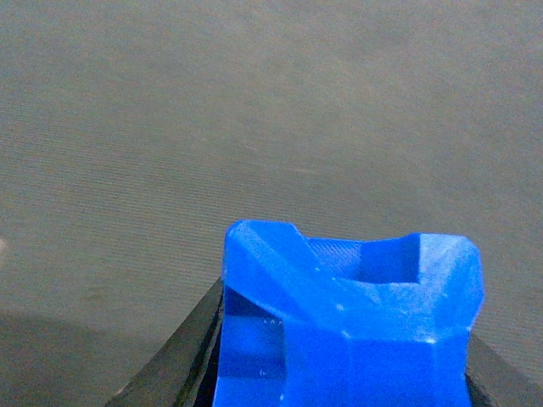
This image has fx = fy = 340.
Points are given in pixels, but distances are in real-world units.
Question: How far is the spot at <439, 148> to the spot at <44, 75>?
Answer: 37.2 cm

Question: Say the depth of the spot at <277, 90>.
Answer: 32.7 cm

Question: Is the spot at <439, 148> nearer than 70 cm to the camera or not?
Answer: Yes

